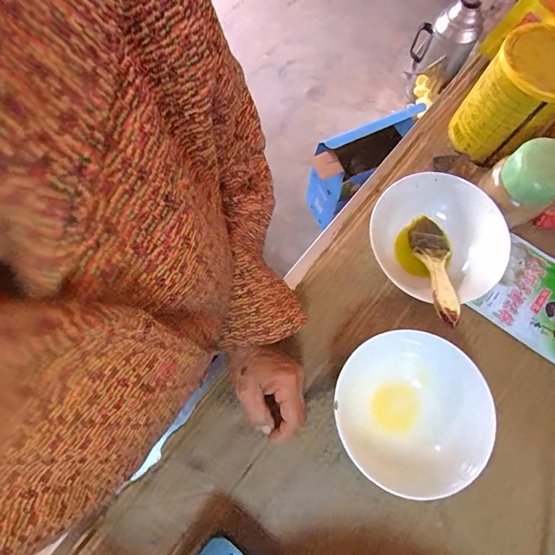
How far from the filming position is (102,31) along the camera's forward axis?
0.481 feet

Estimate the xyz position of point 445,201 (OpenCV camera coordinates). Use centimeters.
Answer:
(19.8, -9.0, 45.9)

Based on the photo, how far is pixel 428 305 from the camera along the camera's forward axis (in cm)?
47.2

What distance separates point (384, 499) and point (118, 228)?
0.400 meters

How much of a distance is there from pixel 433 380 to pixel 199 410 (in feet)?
0.834

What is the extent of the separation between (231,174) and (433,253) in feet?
0.829

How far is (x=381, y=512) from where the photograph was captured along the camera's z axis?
0.412m

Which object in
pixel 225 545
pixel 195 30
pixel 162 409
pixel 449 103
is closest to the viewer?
pixel 195 30

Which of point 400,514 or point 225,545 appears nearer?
point 225,545

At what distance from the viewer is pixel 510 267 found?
0.478 m

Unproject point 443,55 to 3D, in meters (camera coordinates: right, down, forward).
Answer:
(0.542, -0.725, 1.270)

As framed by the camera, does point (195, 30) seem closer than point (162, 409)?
Yes

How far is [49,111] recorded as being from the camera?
0.429ft

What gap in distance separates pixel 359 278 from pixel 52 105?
40.5 cm

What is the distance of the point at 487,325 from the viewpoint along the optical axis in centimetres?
46.8

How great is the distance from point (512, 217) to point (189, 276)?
0.402m

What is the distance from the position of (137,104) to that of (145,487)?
1.271ft

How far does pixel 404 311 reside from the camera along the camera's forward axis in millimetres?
476

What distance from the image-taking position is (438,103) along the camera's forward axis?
1.787 feet

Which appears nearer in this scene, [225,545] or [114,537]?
[225,545]

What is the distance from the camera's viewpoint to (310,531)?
0.407 meters

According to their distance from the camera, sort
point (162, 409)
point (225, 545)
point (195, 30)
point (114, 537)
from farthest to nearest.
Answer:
1. point (114, 537)
2. point (225, 545)
3. point (162, 409)
4. point (195, 30)

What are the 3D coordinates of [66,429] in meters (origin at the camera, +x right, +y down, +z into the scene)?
(-0.111, 0.080, 0.205)
